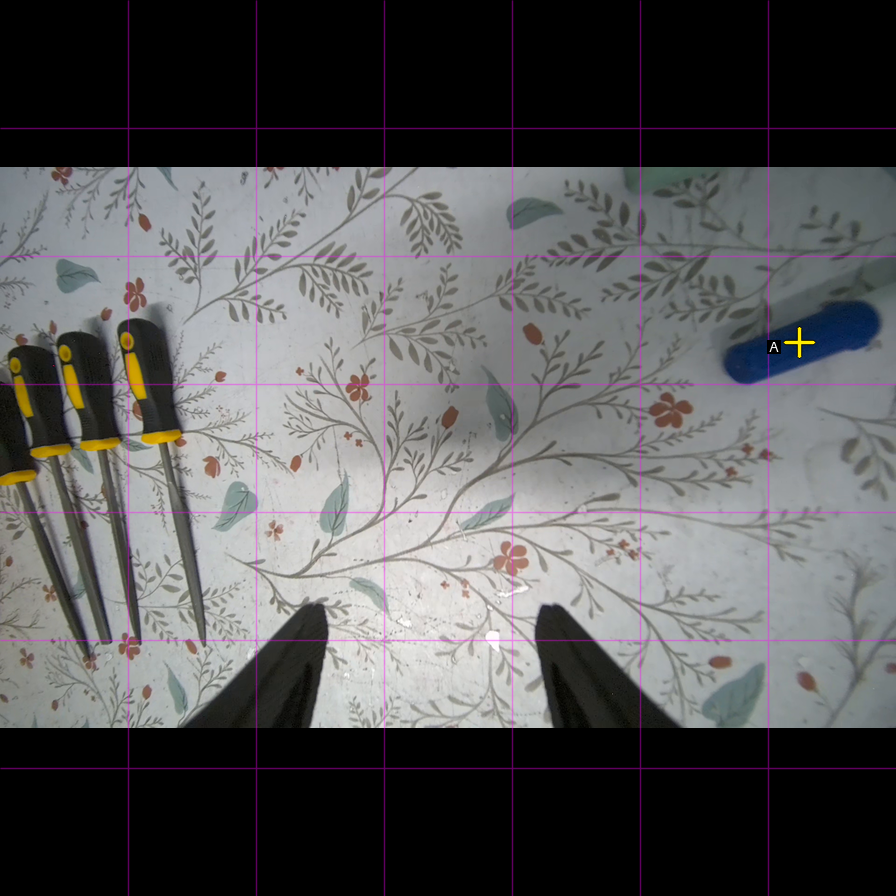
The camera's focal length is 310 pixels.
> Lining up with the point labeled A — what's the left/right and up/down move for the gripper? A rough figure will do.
Adjust 131mm to the right and 67mm up.
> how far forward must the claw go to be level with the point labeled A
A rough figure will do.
The point labeled A is 54mm ahead.
